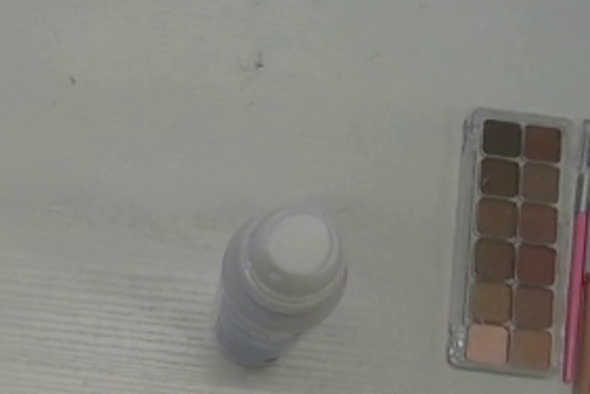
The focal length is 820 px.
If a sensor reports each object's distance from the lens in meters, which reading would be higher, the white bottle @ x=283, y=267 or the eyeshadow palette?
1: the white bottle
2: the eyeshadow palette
2
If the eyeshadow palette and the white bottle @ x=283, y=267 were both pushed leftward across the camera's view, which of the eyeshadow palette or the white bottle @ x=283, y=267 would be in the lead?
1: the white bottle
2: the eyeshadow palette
1
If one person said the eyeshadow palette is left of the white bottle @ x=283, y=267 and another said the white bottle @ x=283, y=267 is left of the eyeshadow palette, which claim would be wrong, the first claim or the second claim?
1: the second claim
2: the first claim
2
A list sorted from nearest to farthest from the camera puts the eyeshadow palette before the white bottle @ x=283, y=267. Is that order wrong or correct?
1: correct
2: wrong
2
